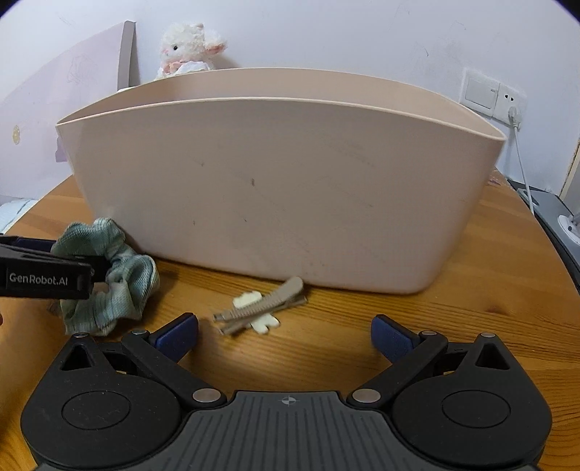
Depth estimate for pixel (284, 171), please.
(A) 3 centimetres
(B) 7 centimetres
(C) 11 centimetres
(D) 5 centimetres
C
quick q: pixel (510, 169) under 23 centimetres from the cam?
(A) Yes
(B) No
B
is pixel (417, 42) further away than 30 centimetres from cam
(A) No
(B) Yes
B
Along the viewing direction, how far away is pixel (404, 287)?
(A) 16 centimetres
(B) 8 centimetres
(C) 55 centimetres
(D) 29 centimetres
A
How far away does pixel (332, 246) sit from the point where this was shot?
(A) 14 centimetres
(B) 7 centimetres
(C) 3 centimetres
A
Is pixel (422, 142) more than 6 centimetres from where the picture was taken?
(A) Yes
(B) No
A
Kindly provide the distance between pixel (417, 42) and pixel (404, 287).
(A) 95 centimetres
(B) 52 centimetres
(C) 28 centimetres
(D) 16 centimetres
B
Range to pixel (491, 113)?
(A) 179 centimetres
(B) 40 centimetres
(C) 85 centimetres
B
